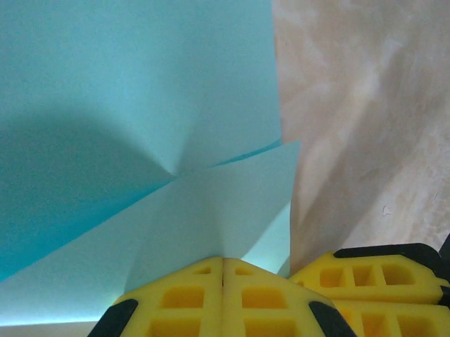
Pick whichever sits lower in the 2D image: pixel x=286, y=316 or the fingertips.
pixel x=286, y=316
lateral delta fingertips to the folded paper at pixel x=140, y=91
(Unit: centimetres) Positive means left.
1.8
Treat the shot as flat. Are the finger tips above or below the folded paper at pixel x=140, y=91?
below
